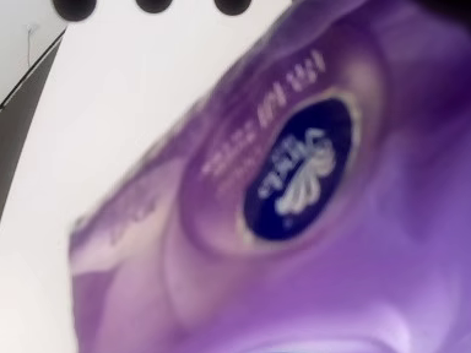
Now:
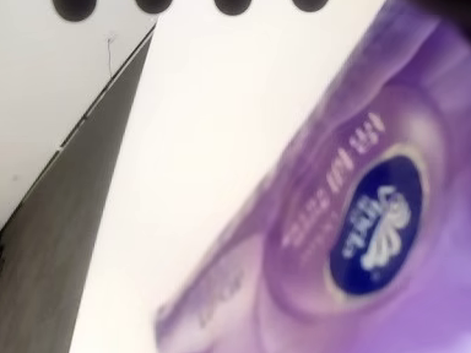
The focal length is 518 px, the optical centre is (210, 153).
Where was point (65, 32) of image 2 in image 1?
out of view
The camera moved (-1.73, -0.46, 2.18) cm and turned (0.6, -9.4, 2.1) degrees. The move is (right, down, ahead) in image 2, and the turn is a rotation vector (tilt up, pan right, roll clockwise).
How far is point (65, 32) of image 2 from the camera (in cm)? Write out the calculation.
Match in image 1: out of view, so can't triangulate
Depth by eye ≈ 350.0 cm
